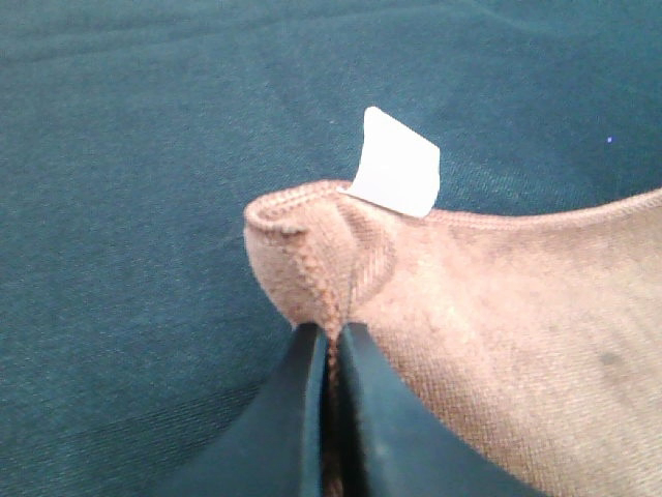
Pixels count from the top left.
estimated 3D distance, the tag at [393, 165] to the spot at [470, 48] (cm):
14
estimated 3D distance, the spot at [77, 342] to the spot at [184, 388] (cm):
5
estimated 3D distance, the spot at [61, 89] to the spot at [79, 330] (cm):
19
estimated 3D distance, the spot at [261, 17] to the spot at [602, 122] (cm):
26
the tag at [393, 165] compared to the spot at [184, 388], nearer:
spot at [184, 388]
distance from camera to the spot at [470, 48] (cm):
37
